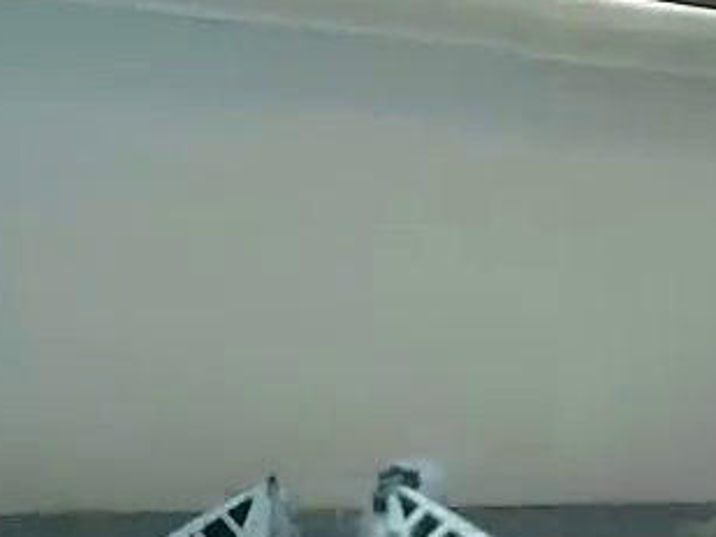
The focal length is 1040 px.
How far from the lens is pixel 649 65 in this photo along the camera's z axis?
0.494m

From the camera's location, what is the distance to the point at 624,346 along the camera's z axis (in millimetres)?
566

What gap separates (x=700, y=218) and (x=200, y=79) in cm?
27.1

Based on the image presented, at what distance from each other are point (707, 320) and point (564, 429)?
0.098m

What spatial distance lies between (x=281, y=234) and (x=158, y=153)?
6.9 centimetres

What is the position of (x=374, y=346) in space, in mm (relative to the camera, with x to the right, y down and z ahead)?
(8, 39, 526)

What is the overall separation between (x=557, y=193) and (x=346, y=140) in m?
0.114

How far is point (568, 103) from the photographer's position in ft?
1.699

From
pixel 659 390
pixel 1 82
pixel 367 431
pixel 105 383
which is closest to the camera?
pixel 1 82

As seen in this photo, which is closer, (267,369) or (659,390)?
(267,369)

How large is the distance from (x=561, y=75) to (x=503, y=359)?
0.147m

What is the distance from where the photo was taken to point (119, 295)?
1.587ft

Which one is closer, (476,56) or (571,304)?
(476,56)

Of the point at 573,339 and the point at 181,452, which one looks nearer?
the point at 181,452

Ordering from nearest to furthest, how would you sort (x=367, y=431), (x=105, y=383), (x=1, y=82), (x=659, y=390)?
(x=1, y=82)
(x=105, y=383)
(x=367, y=431)
(x=659, y=390)

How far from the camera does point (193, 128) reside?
0.474m

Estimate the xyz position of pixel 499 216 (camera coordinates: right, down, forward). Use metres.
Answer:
(0.071, -0.026, 0.526)

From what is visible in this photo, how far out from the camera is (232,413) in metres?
0.513

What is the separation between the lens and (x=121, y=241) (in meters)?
0.478

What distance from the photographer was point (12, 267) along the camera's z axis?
467 millimetres

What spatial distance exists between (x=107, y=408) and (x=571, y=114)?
0.266 metres

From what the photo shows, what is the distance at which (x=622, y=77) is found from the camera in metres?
0.519

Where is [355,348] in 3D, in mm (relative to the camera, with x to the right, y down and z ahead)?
(-1, 40, 524)
